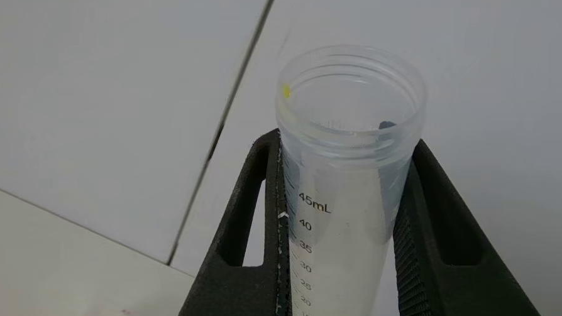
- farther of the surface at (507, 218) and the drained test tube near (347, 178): The surface at (507, 218).
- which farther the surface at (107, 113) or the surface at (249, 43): The surface at (107, 113).
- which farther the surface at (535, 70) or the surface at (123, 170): The surface at (123, 170).
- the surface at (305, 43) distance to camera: 274 millimetres.
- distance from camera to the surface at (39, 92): 355 millimetres.
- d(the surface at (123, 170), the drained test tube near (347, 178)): 305 millimetres.
